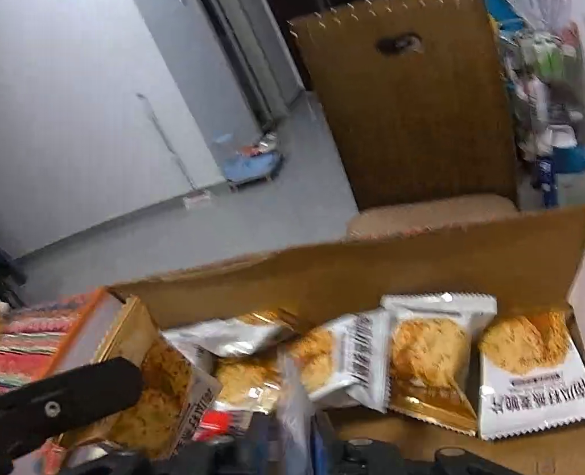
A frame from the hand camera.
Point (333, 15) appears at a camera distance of 0.798 meters.
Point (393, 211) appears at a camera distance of 0.893 meters.
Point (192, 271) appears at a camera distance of 0.272 meters.
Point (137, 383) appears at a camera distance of 0.136 meters.
